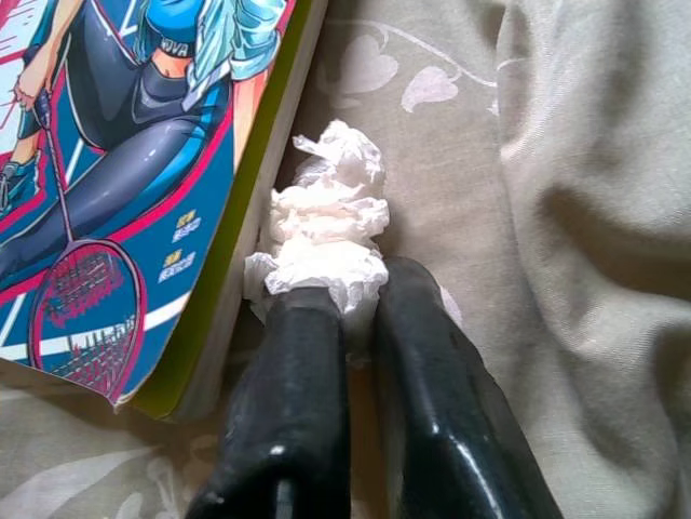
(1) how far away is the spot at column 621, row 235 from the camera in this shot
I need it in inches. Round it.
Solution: 3 inches
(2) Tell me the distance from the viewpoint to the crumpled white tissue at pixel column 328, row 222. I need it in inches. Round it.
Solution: 4 inches
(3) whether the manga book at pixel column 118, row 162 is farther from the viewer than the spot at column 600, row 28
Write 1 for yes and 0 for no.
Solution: 1
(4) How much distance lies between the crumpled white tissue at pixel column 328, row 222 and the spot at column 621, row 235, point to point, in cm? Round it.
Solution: 6 centimeters
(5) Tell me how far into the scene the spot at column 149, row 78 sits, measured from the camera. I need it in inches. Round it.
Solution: 5 inches
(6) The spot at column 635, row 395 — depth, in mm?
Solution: 77 millimeters
